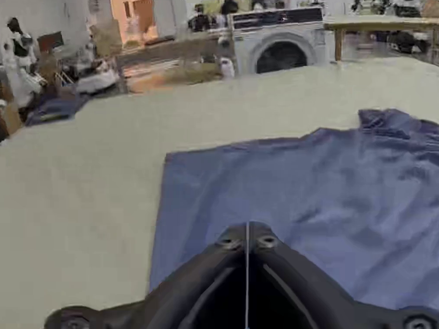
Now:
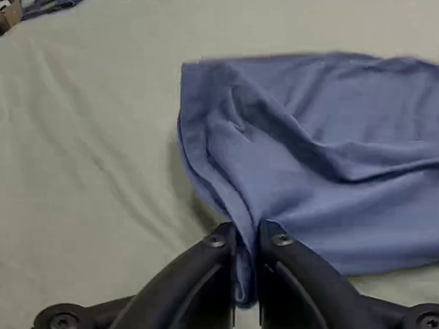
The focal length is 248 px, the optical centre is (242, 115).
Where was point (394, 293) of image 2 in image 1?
hidden
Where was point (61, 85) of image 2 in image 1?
[66, 181]
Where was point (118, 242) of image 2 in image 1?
[109, 275]
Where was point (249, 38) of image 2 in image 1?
[202, 140]
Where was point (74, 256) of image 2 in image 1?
[80, 285]
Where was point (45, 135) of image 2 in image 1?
[58, 216]
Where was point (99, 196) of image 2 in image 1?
[98, 250]
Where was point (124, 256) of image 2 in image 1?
[113, 282]
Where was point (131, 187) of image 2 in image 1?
[118, 244]
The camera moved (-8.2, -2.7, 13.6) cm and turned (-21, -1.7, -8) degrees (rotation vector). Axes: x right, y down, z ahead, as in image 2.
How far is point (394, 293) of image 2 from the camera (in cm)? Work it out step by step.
Same point in image 1: hidden, so can't triangulate
Estimated depth ≈ 14.0 cm
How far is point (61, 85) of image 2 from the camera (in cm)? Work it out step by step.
Same point in image 1: (66, 181)
Lens distortion: too large to triangulate
Estimated depth ≈ 33.4 cm
